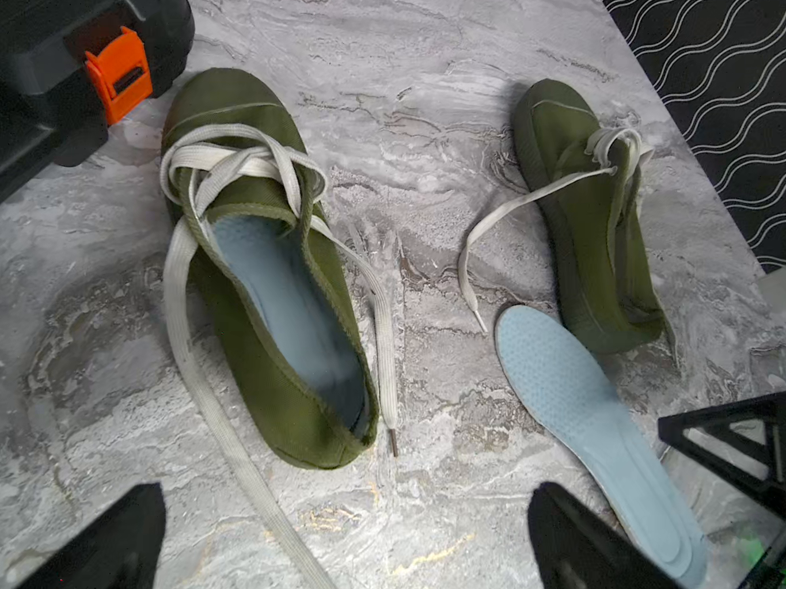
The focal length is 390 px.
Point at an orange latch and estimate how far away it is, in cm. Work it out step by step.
Location: (120, 73)
Opposite edges: (93, 85), (148, 64)
Span in the image = √((148 − 93)² + (85 − 64)²) = 59 px
Actual span ≈ 3.7 cm
Depth = focal length × actual span ÷ span in the image = 390 × 3.7 ÷ 59 = 24.5 cm
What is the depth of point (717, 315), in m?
0.425
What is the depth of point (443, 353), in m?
0.305
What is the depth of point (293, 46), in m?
0.347
